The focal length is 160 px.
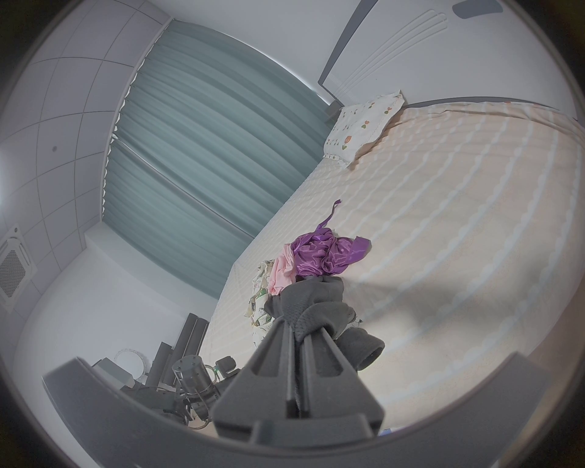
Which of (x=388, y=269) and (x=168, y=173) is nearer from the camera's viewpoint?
(x=388, y=269)

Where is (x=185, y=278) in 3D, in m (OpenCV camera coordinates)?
(-1.909, 0.783, 2.451)

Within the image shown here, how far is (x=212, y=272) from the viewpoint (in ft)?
7.83

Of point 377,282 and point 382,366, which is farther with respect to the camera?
point 377,282

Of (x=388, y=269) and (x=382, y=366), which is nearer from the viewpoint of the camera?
(x=382, y=366)

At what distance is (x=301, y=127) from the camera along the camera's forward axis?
1406 millimetres

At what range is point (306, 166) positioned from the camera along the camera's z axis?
1606 mm

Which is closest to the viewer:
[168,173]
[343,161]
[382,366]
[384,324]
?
[382,366]

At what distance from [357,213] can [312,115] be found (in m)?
1.43

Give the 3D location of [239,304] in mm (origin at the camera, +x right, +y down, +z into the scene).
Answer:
(-309, 412, 865)

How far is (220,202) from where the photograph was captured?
1772 mm

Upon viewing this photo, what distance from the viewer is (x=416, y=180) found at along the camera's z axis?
1.083ft

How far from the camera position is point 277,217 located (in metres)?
1.35

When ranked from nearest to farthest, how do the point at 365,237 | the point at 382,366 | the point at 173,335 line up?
the point at 382,366
the point at 365,237
the point at 173,335

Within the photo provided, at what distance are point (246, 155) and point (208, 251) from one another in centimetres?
145.7

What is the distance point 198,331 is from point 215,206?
202.2cm

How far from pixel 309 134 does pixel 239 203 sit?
108.4cm

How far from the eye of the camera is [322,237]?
45.6 cm

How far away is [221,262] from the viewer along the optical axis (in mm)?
2262

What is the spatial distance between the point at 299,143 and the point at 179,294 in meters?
2.91

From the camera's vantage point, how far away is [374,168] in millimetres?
518

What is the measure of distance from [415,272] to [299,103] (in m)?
1.72

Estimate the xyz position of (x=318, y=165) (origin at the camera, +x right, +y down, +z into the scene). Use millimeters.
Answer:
(218, -559, 1215)
